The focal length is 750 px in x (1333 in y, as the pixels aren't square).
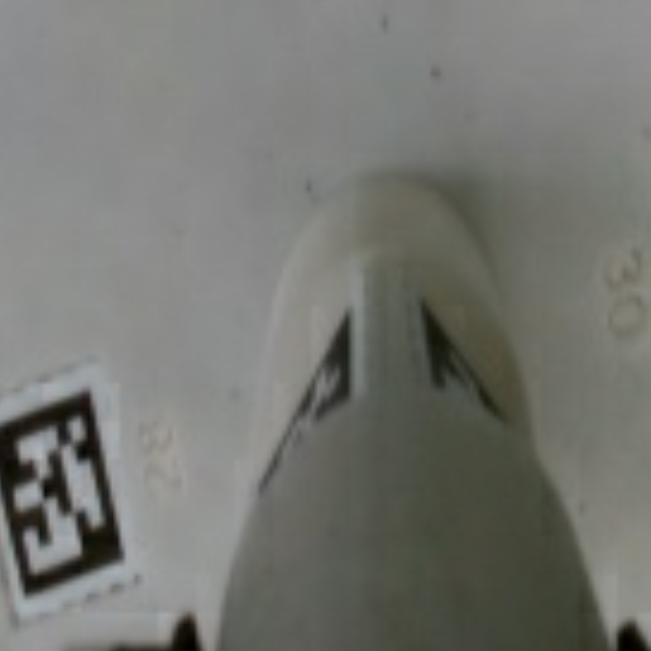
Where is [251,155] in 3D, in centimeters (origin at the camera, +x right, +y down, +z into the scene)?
(-1.3, -1.7, 13.1)

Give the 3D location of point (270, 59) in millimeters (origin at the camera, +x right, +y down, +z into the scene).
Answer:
(-9, -25, 127)

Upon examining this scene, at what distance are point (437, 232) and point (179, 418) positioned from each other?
5.1 cm

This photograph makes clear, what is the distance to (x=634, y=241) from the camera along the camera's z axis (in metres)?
0.13

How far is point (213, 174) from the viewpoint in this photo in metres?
0.13

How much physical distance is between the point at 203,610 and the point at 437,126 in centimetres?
6.8

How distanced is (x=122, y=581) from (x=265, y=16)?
67 millimetres

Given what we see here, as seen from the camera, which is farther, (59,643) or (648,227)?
(59,643)

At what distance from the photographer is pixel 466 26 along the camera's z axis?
125 mm

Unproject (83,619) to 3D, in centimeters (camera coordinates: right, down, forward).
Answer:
(-4.6, 3.2, 14.9)

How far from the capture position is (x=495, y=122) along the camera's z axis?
0.418 feet

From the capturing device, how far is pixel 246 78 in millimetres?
128

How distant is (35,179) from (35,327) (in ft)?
0.05

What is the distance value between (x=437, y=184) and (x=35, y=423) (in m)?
0.08

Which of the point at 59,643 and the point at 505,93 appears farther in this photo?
the point at 59,643

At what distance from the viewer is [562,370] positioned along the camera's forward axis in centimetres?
13.5

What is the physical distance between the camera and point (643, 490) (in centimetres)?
13.9

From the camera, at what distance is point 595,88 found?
0.413 ft

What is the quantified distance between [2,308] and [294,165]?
0.05 m

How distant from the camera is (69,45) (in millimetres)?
129
